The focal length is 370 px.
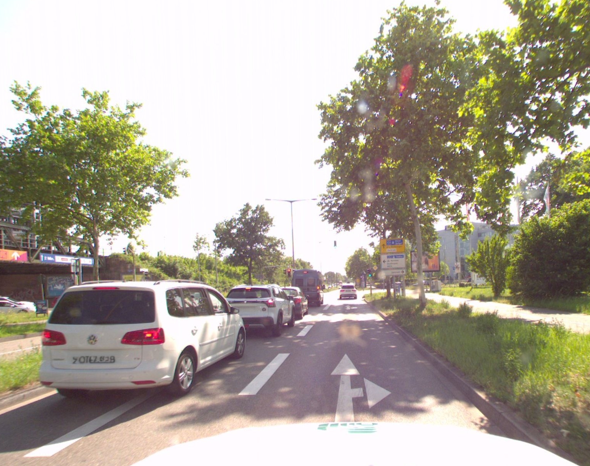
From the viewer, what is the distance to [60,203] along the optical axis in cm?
2230

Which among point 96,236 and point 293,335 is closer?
point 293,335

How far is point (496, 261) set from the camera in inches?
1092

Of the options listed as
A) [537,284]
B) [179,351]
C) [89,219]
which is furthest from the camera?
[89,219]

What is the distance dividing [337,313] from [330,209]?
13630 millimetres

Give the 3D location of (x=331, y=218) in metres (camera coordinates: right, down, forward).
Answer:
(3.22, -1.14, 31.03)

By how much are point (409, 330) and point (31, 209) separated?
19.9 m

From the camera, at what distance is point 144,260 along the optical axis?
197ft

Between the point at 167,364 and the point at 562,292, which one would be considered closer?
the point at 167,364

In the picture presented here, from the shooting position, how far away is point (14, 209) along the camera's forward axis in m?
23.1

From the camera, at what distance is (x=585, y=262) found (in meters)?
16.5

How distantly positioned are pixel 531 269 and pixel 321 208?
18.2 meters

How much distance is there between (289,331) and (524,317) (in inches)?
367

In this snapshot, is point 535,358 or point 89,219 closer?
point 535,358

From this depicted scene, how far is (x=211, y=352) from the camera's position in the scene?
635cm

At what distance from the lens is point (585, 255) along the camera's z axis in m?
16.7

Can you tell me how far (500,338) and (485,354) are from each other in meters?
0.66

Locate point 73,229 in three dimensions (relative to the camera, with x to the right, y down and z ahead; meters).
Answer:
(-13.11, -0.06, 24.62)

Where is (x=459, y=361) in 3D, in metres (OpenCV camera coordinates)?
(2.63, 1.99, 5.43)

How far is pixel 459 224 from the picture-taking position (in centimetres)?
1969

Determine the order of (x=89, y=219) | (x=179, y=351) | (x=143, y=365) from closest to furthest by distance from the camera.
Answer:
(x=143, y=365) < (x=179, y=351) < (x=89, y=219)

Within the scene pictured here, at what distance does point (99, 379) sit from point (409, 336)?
709 cm

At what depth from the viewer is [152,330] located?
495 centimetres
